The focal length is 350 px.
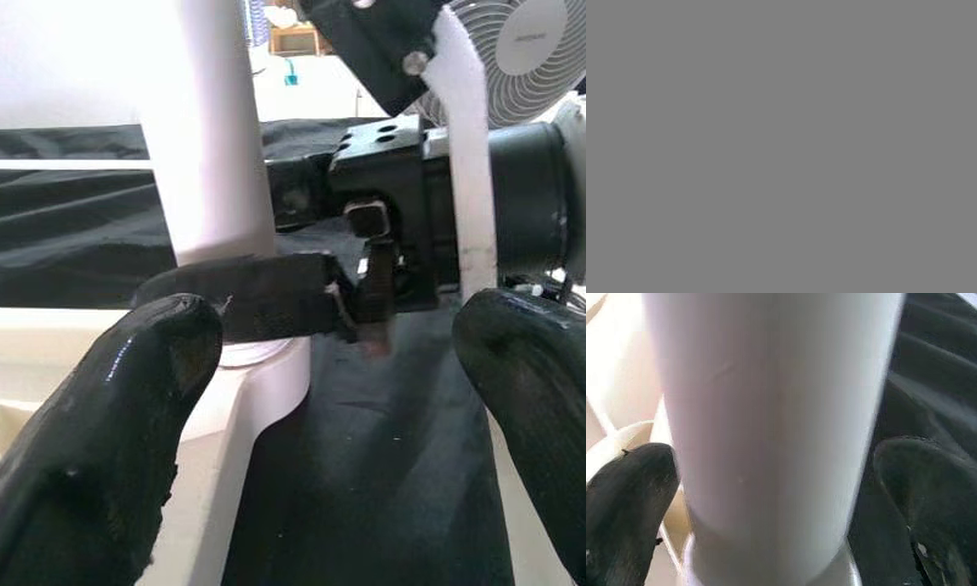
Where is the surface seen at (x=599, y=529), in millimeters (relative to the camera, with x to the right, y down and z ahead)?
(-32, 16, 59)

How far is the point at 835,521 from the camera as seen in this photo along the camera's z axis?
2.78 inches

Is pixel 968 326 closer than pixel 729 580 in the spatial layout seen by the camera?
No

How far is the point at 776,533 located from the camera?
0.07 m

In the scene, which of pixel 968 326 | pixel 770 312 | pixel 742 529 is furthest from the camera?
pixel 968 326

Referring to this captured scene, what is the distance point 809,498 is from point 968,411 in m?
0.24

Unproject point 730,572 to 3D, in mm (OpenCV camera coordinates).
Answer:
(-11, 28, 74)

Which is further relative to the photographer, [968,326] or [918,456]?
[968,326]

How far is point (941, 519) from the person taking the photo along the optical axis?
74mm

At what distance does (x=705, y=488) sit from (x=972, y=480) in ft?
0.17

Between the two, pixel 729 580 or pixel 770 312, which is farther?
pixel 729 580

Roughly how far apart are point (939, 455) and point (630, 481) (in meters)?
0.07

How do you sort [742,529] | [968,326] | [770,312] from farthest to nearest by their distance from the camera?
[968,326] → [742,529] → [770,312]

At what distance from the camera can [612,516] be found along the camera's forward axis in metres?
0.06

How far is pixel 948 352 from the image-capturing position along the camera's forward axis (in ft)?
1.15

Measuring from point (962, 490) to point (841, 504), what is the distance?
24 millimetres

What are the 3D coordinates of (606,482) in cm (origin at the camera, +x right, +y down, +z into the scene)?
(-3.6, 0.9, 6.8)

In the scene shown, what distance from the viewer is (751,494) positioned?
0.06 meters

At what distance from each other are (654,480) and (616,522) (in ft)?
0.06

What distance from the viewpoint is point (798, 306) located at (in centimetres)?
4.5

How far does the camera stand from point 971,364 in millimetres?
333

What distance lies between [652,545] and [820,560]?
38mm

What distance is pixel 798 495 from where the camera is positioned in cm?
6.2
